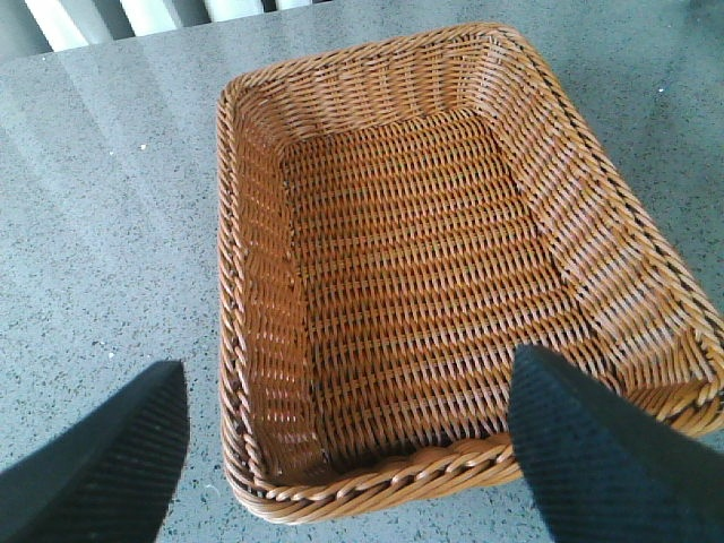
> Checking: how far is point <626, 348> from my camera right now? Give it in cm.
The camera is 30.3 cm from point <626, 348>.
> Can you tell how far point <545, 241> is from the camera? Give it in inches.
14.3 in or so.
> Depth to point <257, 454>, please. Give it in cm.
24.7 cm, roughly.
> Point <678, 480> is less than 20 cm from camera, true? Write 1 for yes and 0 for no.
1
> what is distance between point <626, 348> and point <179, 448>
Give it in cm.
It's about 26.9 cm.
